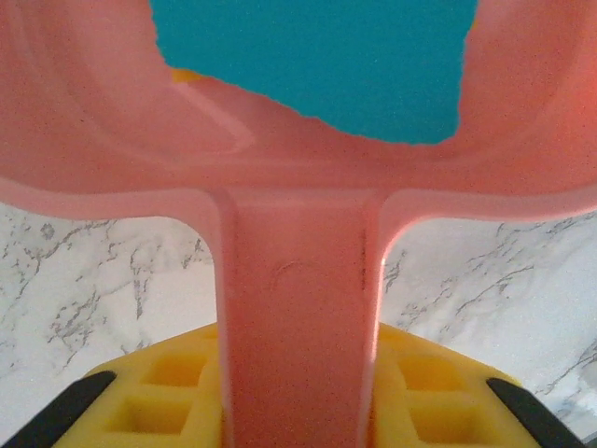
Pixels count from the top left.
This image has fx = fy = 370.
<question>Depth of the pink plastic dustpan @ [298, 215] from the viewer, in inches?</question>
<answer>I'd estimate 2.2 in.</answer>
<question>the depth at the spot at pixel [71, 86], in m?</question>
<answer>About 0.084 m.</answer>
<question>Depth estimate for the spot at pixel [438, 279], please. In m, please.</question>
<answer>The depth is 0.128 m.</answer>
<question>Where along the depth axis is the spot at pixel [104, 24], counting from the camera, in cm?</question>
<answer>Close to 8.4 cm.</answer>
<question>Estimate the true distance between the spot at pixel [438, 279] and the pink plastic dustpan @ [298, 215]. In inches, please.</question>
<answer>3.5 in or so.</answer>
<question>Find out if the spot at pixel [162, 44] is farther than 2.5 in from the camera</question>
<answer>yep</answer>
